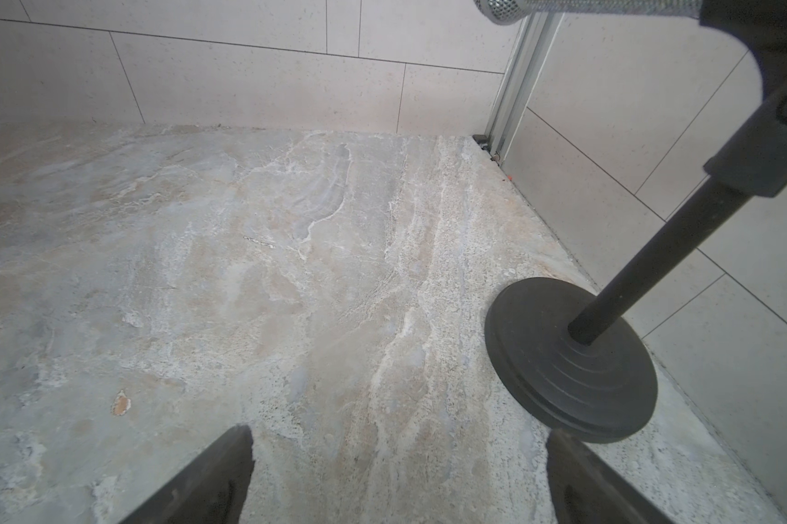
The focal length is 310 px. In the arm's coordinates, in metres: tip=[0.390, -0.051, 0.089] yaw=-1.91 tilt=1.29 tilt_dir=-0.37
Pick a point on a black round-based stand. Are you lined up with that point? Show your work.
Black round-based stand: at (585, 388)
Where the gripper would land if it went straight down: (379, 504)
Offset right in the image ≈ 0.121 m
Offset up in the image ≈ 0.056 m
Image right, in the arm's axes = (cos(yaw), sin(yaw)) = (cos(-1.91), sin(-1.91)) = (-0.333, -0.943)
Image up, in the arm's axes = (-sin(yaw), cos(yaw)) = (0.943, -0.333)
Move = offset right · image right + offset up · image up = 0.121 · (-0.333, -0.943) + 0.056 · (0.943, -0.333) = (0.013, -0.133) m
Target = tip + move = (0.390, -0.051) + (0.013, -0.133) = (0.403, -0.184) m
Length of the move = √(0.013² + (-0.133)²) = 0.134 m
Lined up (within 0.02 m)? 0.134 ≥ 0.02, so no
